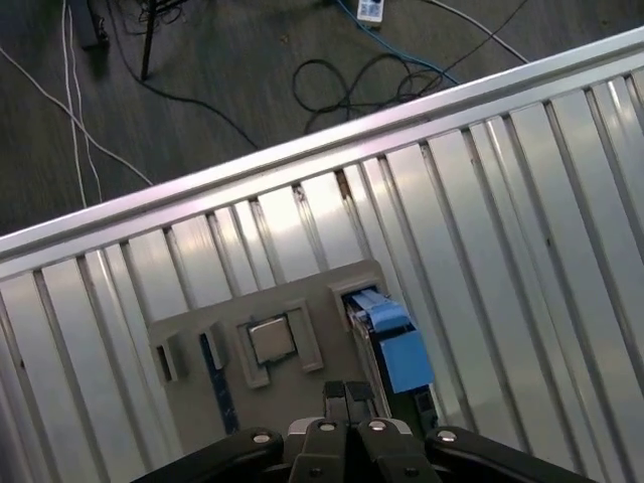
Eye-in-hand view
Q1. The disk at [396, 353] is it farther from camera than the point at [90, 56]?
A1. No.

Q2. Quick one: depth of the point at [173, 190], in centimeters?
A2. 35.1 centimeters.

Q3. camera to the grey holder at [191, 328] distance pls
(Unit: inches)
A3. 13.4 inches.

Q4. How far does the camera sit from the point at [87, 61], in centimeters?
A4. 119.8 centimeters.

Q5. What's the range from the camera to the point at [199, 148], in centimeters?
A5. 119.7 centimeters.

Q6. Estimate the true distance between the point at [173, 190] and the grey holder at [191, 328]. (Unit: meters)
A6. 0.121 meters.

